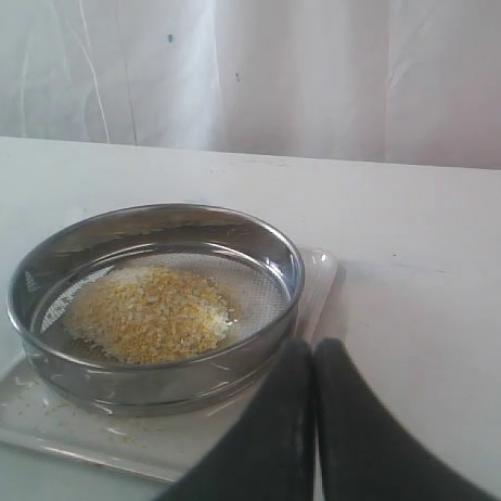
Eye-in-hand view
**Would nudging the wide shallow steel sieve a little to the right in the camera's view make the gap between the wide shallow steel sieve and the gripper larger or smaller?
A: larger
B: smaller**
B

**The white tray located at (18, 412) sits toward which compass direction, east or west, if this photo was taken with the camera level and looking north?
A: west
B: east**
A

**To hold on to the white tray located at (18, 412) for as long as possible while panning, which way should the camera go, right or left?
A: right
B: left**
B

